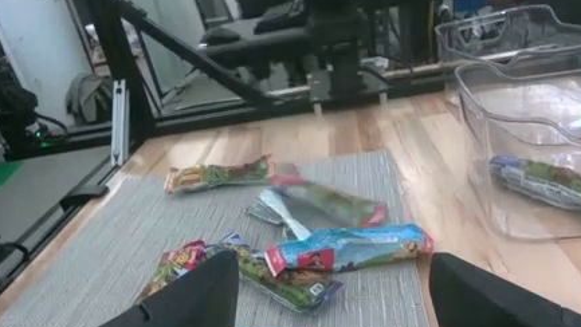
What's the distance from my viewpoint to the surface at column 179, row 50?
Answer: 70.7cm
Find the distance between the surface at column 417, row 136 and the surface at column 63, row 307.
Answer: 44.4cm
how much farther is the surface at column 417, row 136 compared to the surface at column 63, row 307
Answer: 20.1cm
